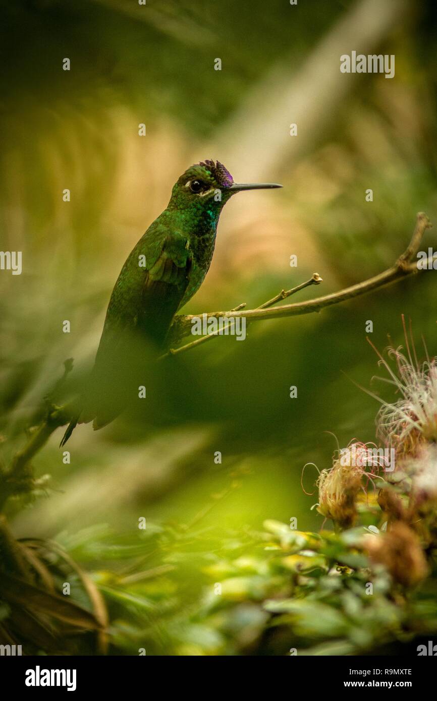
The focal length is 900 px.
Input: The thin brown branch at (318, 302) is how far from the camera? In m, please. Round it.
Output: 0.29m.
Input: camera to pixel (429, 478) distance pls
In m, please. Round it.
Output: 0.27m.
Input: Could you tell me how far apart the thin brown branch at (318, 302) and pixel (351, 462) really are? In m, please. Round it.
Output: 0.06m.
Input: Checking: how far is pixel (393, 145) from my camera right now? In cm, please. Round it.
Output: 41cm.
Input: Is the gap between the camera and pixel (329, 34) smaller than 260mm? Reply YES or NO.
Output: NO.
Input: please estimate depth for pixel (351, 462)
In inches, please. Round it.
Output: 12in.
